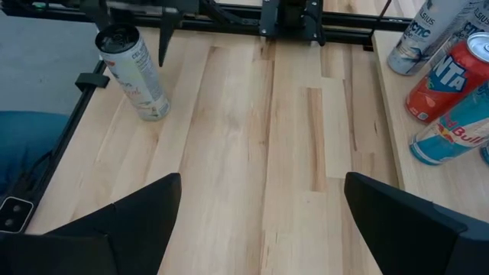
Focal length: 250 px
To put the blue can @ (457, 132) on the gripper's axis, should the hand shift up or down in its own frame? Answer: down
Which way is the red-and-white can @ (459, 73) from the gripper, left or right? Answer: right
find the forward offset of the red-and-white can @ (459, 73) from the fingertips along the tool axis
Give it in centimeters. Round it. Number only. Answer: 21
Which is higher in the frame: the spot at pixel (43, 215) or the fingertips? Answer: The fingertips.
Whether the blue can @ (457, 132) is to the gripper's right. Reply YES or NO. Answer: YES.
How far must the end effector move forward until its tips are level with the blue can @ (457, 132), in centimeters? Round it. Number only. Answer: 17
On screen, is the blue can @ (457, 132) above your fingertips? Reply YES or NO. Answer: YES.
